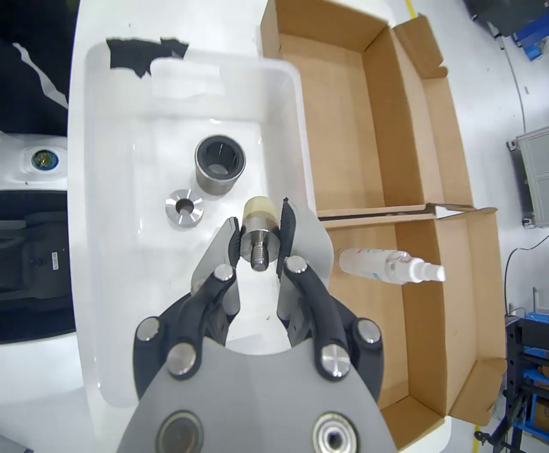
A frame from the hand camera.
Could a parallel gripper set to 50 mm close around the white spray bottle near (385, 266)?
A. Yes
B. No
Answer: A. Yes
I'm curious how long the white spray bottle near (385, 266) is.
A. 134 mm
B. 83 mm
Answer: A. 134 mm
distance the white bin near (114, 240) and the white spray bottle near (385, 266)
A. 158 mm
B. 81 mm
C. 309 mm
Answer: C. 309 mm
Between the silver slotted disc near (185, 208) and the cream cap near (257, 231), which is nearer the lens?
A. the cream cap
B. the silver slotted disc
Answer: A. the cream cap
